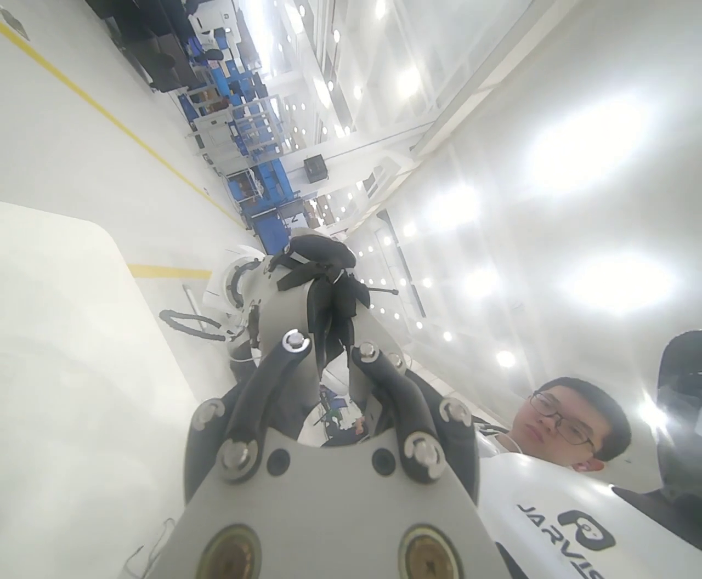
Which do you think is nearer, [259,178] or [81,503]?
[81,503]

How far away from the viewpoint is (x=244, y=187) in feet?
20.854

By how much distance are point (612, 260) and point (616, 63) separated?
10.098ft

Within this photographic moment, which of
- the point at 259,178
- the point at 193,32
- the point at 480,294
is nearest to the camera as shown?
the point at 193,32

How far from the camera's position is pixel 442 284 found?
30.830 feet

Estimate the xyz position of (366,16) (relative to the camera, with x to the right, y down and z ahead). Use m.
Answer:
(0.824, -7.849, 7.075)

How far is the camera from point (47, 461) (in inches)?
12.92

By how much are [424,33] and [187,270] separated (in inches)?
322.30

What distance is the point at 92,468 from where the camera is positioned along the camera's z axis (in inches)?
14.78

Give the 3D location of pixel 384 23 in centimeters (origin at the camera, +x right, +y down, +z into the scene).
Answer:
(132.1, -740.1, 685.1)

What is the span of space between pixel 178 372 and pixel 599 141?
6427 millimetres

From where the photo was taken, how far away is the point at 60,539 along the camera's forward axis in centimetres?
30.8

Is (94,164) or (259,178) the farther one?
(259,178)

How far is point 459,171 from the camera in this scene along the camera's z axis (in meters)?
6.949

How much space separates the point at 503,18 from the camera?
4575mm

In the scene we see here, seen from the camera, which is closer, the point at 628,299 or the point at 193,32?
the point at 193,32

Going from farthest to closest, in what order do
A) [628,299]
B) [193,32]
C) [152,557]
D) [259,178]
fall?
[259,178] > [628,299] > [193,32] > [152,557]

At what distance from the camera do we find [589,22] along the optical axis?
3.607 metres

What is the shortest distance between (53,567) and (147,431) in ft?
0.697

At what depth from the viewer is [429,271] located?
32.096 feet

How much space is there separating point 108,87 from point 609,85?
652.1cm

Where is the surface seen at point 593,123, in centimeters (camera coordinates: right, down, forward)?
(422.2, -272.2, 403.5)

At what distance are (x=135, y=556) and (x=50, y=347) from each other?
0.354 m
